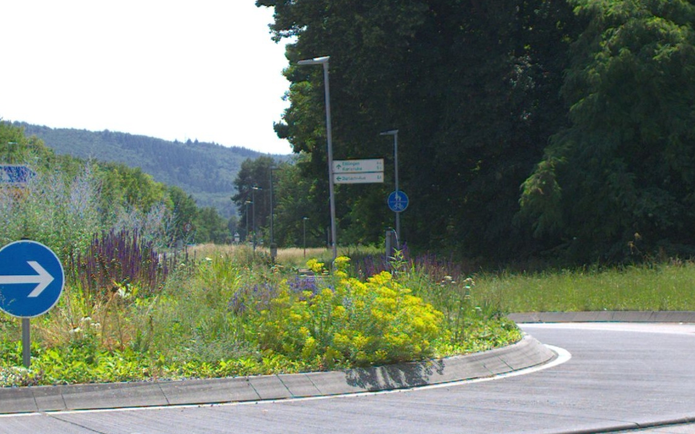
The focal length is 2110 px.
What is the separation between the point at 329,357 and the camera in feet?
54.8

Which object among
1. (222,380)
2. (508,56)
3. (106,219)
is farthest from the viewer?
(508,56)

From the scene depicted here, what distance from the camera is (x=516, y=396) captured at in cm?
1628

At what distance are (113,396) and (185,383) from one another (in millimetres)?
555

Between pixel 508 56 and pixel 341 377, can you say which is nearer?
pixel 341 377

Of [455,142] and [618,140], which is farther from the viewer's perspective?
[455,142]

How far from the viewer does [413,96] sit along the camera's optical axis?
228 feet

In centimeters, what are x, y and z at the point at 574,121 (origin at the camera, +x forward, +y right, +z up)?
(6242, 668, 279)

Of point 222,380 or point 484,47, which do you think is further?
point 484,47

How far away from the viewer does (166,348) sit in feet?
56.3

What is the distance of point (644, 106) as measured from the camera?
55.5 meters

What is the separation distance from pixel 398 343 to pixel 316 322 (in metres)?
0.68

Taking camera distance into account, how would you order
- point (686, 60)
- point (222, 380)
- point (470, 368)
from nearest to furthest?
point (222, 380)
point (470, 368)
point (686, 60)

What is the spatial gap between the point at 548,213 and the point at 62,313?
47458mm

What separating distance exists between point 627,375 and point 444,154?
157ft

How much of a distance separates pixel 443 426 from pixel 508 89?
49.0 meters

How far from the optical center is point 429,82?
69.6 meters

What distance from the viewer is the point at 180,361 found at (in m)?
15.9

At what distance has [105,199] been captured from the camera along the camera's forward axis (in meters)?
20.0

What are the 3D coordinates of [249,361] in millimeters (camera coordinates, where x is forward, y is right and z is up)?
(16262, -753, -1110)

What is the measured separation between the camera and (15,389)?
15568 millimetres

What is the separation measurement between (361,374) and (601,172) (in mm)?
38838

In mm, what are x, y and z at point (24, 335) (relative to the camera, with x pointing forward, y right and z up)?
(17965, -2757, -1006)
